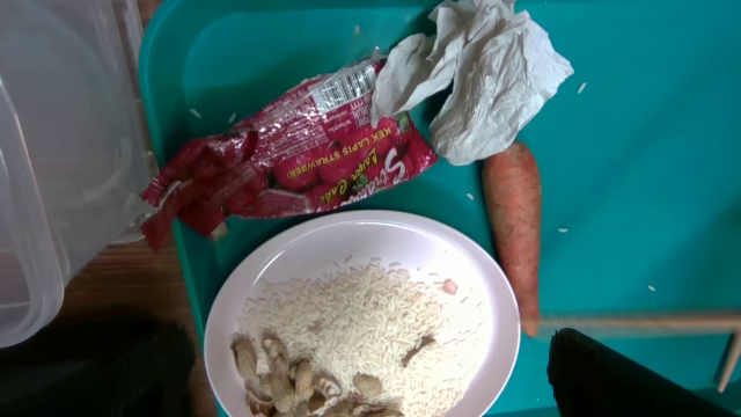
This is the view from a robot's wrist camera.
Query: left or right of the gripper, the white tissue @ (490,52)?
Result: Right
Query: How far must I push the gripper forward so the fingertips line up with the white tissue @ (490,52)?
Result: Approximately 7.9 cm
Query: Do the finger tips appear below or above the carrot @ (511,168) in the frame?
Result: Below
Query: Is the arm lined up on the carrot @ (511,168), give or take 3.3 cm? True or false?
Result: False
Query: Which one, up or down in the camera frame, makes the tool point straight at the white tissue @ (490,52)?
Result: Up
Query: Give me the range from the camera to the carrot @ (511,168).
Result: Approximately 18.9 cm
